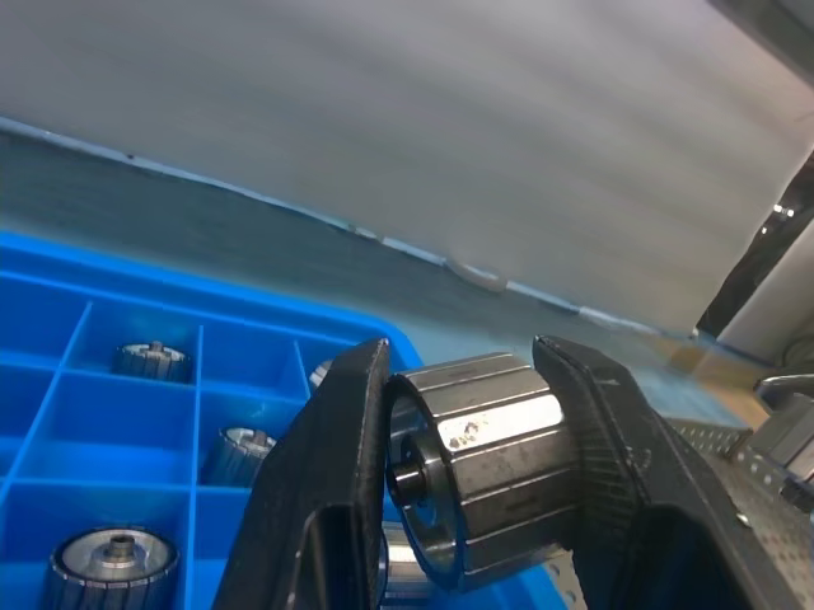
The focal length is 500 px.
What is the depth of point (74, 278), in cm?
22.1
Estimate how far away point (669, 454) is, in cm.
6.2
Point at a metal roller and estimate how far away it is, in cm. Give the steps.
Position in the image: (481, 464)
Endpoints: (443, 364), (519, 567)
Apparent size = sqrt((519 - 443)^2 + (567 - 364)^2) = 217 px
Real size: about 3.2 cm
Distance from the camera = focal length * real size / apparent size = 500 * 3.2 / 217 = 7.4 cm
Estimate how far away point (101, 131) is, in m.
0.483
